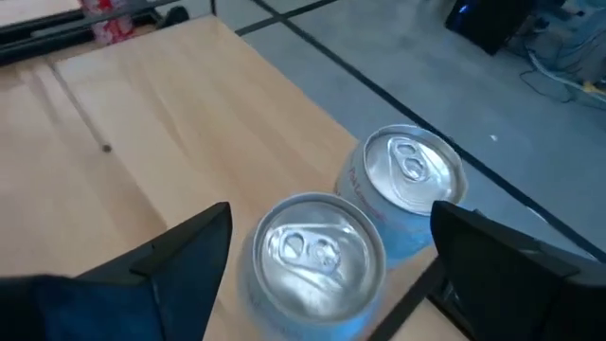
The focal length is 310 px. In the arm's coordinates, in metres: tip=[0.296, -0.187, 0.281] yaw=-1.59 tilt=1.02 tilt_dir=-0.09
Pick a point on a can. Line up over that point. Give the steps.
Can: at (312, 260)
Spot straight below the gripper: (323, 242)
Gap right in the picture: about -0.004 m
Gap up in the picture: about -0.007 m
Picture right, in the arm's axes = (cos(yaw), sin(yaw)) = (cos(-1.59), sin(-1.59)) = (-0.019, -1.000)
Picture up, in the arm's axes = (-sin(yaw), cos(yaw)) = (1.000, -0.019)
Move = gap right * picture right + gap up * picture up = -0.004 * (-0.019, -1.000) + (-0.007) * (1.000, -0.019) = (-0.007, 0.004) m
Target = tip + move = (0.296, -0.187) + (-0.007, 0.004) = (0.289, -0.183) m
Length of the move = sqrt((-0.007)^2 + 0.004^2) = 0.008 m
Lined up to begin with (within 0.02 m)? 0.008 < 0.02, so yes
